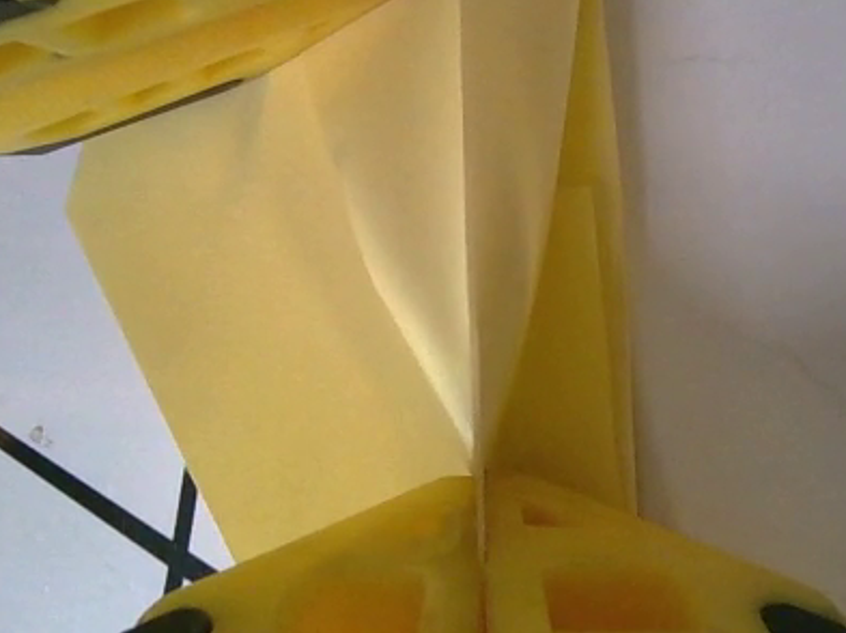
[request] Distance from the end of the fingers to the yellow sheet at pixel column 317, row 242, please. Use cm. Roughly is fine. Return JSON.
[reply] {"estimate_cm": 4}
